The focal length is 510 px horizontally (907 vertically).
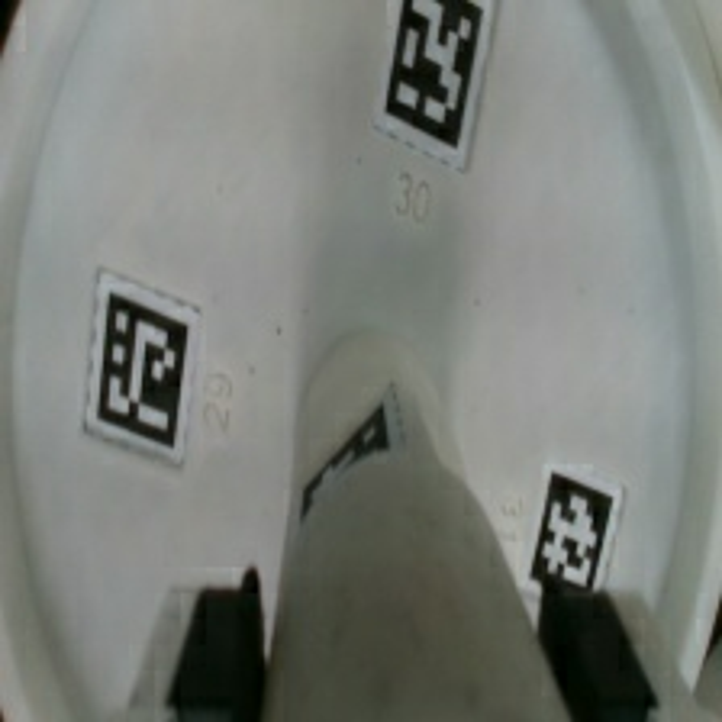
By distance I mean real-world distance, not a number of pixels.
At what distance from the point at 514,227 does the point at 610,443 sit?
4.8cm

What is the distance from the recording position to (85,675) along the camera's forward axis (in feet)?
0.476

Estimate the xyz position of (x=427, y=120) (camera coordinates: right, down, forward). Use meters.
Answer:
(0.016, -0.034, 0.133)

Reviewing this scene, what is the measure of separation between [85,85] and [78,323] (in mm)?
34

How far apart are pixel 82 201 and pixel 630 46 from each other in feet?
0.462

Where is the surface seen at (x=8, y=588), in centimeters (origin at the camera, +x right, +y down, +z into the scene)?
(-9.9, 3.6, 14.0)

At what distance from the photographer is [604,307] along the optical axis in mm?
145

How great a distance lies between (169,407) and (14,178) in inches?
1.95

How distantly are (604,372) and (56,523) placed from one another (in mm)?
156

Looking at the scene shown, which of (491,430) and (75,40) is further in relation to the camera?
(491,430)

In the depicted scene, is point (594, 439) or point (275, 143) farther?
point (594, 439)

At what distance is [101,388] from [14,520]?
33 millimetres

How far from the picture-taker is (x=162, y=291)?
0.134 m

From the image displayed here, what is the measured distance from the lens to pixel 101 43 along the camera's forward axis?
12.4 cm

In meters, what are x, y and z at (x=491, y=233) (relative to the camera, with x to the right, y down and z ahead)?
(0.034, -0.019, 0.139)

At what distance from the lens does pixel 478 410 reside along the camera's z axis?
14.6cm

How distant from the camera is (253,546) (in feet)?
0.477

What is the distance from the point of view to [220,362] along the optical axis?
13.7 centimetres

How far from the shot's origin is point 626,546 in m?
0.156

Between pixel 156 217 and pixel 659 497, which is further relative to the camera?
pixel 659 497

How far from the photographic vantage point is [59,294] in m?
0.133
